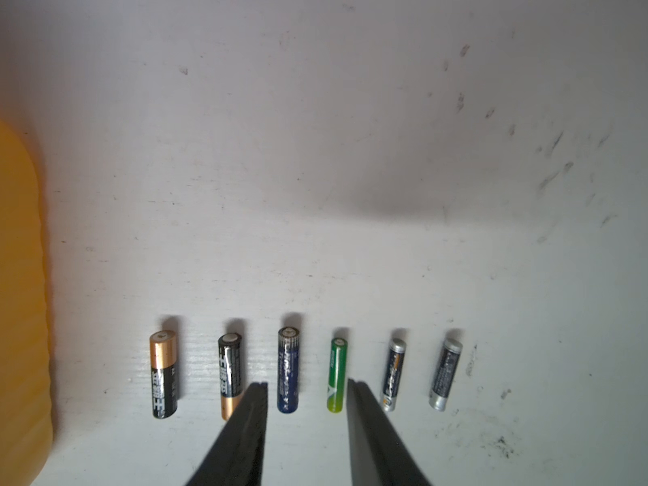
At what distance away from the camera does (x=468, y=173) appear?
0.534 ft

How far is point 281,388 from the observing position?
0.163 m

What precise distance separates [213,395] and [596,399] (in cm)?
25.5

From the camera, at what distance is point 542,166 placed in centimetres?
16.6

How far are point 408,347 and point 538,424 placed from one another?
0.107 meters

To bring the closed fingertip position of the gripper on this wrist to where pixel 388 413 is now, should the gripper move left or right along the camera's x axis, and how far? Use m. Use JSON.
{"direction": "right", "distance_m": 0.049}

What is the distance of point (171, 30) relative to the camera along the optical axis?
13.5 centimetres

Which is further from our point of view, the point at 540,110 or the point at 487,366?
the point at 487,366

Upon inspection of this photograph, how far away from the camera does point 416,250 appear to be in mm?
168

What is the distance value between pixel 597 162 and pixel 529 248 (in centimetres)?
5.7

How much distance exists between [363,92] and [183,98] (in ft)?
0.318

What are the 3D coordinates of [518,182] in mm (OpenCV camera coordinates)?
(111, -32, 167)

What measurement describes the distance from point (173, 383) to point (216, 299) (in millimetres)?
54

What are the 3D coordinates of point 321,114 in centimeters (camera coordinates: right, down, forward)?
(-0.2, -6.6, 14.9)

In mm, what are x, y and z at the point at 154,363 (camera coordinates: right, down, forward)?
(-99, 66, 152)

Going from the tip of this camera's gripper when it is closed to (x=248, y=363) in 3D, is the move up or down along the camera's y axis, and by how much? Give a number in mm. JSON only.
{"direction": "down", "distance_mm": 21}

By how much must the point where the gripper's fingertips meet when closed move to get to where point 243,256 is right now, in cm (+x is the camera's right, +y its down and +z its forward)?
(-4.1, -4.3, 6.3)

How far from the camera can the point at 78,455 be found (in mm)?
171

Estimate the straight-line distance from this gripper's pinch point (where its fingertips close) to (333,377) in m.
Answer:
0.079

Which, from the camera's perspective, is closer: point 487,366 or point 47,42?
point 47,42

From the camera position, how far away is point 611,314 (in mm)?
187

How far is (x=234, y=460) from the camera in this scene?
63mm

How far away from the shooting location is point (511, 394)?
0.191m

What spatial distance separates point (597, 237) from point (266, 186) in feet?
0.655
